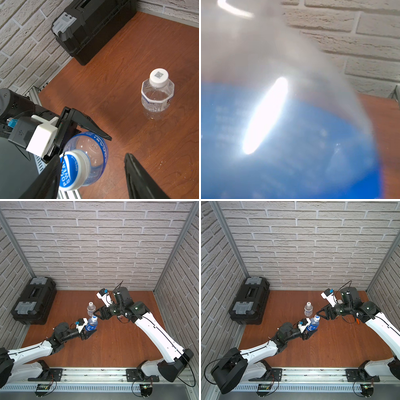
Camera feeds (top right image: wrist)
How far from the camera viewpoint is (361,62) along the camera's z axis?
27.51 inches

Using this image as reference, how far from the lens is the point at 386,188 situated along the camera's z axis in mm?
459

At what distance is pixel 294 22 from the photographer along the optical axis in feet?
2.186

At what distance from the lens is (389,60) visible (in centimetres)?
69.4

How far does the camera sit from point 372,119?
1.957 feet

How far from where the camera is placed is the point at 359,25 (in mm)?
663

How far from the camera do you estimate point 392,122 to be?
23.53 inches

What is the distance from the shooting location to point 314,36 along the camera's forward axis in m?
0.678
